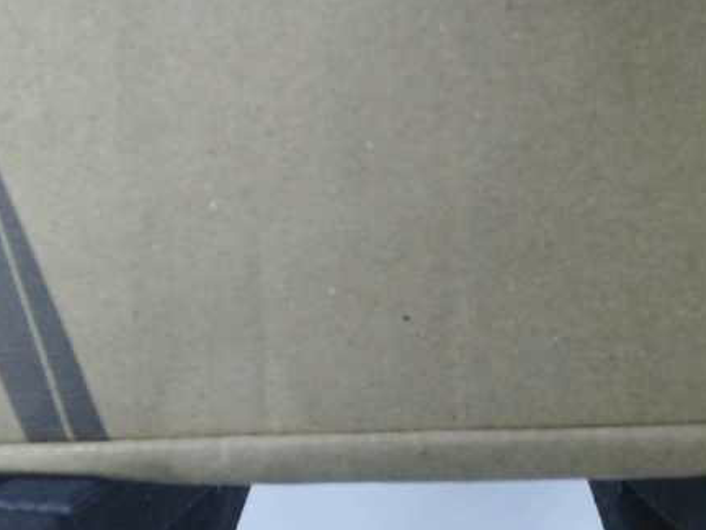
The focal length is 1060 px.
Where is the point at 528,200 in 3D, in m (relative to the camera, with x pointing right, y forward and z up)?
(0.015, 0.089, 0.005)

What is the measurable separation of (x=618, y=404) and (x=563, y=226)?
18 millimetres

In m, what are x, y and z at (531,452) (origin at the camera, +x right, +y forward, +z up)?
(0.016, 0.096, -0.017)

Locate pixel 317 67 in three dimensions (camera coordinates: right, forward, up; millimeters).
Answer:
(-3, 86, 16)

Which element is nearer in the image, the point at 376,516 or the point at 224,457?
the point at 224,457

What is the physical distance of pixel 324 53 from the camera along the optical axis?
86 millimetres

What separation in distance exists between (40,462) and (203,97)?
1.52 inches

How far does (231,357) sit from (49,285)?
0.68 inches

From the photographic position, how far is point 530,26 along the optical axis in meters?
0.084

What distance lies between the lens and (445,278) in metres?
0.092

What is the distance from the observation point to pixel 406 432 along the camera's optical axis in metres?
0.098

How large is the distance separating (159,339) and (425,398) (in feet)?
0.081

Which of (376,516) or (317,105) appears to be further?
(376,516)

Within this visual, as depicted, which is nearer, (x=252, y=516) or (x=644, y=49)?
(x=644, y=49)

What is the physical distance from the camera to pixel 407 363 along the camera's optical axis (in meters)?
0.095

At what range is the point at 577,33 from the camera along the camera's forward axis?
8.4 centimetres

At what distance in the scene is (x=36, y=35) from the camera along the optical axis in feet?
0.288

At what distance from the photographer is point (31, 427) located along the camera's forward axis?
0.102 m

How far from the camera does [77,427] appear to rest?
3.98 inches
